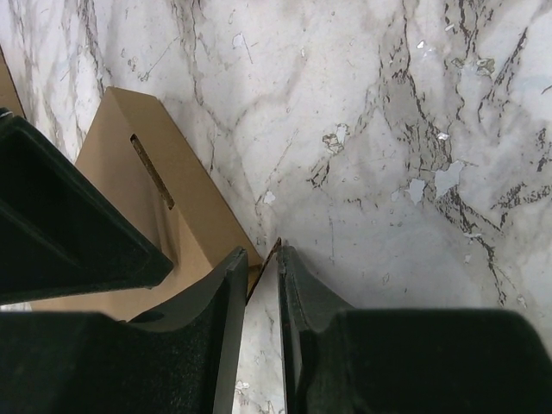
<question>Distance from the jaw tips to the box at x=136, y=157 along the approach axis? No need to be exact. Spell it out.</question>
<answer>five centimetres</answer>
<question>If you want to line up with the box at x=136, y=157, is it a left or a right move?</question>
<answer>left</answer>
